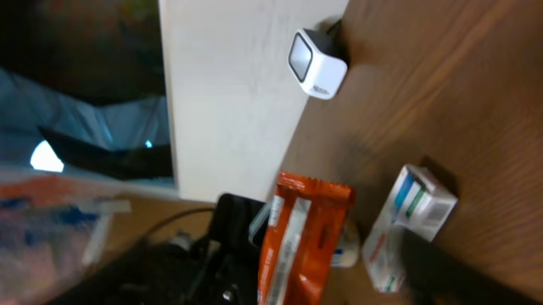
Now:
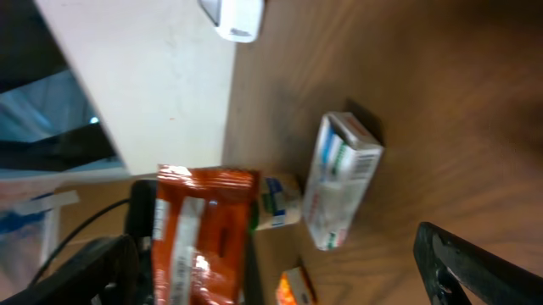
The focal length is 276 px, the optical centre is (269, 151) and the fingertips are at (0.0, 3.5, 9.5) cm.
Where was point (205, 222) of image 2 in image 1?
[311, 218]
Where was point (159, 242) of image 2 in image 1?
[273, 228]
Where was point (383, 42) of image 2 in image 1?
[467, 113]
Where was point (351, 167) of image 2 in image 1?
[426, 212]
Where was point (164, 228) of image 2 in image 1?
[277, 217]
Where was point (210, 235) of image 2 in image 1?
[314, 228]
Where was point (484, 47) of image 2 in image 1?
out of view
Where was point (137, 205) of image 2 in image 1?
[220, 214]
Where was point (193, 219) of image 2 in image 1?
[302, 214]
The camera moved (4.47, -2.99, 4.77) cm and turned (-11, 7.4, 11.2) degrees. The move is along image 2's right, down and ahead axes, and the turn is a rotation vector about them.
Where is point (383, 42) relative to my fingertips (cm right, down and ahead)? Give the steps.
In image 1: (467, 113)
Lens distortion: small, but there's too little parallax to triangulate reliably
Depth ≈ 18.7 cm
Right of the camera = (x − centre x) × depth / focal length = (383 − 269) × 18.7 / 276 = 7.7 cm
Down from the camera = (y − centre y) × depth / focal length = (42 − 151) × 18.7 / 276 = -7.4 cm
From the fingertips = (right, down, depth) − fingertips = (7.7, -7.4, 18.7) − (0.0, 3.5, 9.5) = (7.7, -10.9, 9.2) cm
Between the fingers? no
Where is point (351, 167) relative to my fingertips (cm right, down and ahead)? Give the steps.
In image 1: (426, 212)
Lens distortion: small
Without the rotation = (426, 212) rotated by (11, -7.4, -11.2) degrees = (383, 130)
Disparity in y = 130 − 167 = -37 px
Pixels from centre = 130 − 151 = -21 px
Depth = (focal length × move down − pixels from centre × move ahead) / disparity = (276 × (-2.99) − (-21) × 4.77) / (-37) = (-825.24 − (-100.17)) / (-37) = -725.07 / (-37) = 19.6 cm
Right of the camera = (x − centre x) × depth / focal length = (351 − 269) × 19.6 / 276 = 5.8 cm
Down from the camera = (y − centre y) × depth / focal length = (167 − 151) × 19.6 / 276 = 1.1 cm
From the fingertips = (right, down, depth) − fingertips = (5.8, 1.1, 19.6) − (0.0, 3.5, 9.5) = (5.8, -2.4, 10.1) cm
Between the fingers? no
